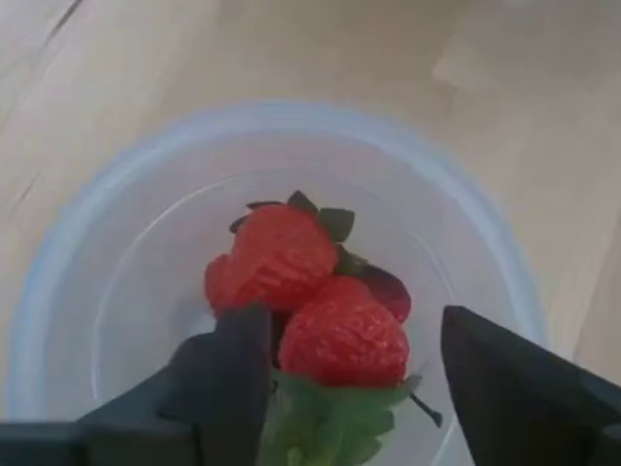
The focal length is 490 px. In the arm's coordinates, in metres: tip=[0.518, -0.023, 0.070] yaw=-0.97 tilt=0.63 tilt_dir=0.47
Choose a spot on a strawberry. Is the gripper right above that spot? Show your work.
Strawberry: pixel (343, 334)
Spot straight below the gripper: (352, 340)
Gap right in the image ≈ -0.002 m
Gap up in the image ≈ 0.002 m
Image right, in the arm's axes = (cos(yaw), sin(yaw)) = (cos(-0.97), sin(-0.97)) = (0.565, -0.825)
Image up, in the arm's axes = (-sin(yaw), cos(yaw)) = (0.825, 0.565)
Move = gap right × image right + gap up × image up = -0.002 × (0.565, -0.825) + 0.002 × (0.825, 0.565) = (0.001, 0.003) m
New position = tip + move = (0.518, -0.023) + (0.001, 0.003) = (0.519, -0.020) m
Length of the move = √(0.001² + 0.003²) = 0.003 m
Lined up (within 0.02 m)? 0.003 < 0.02, so yes
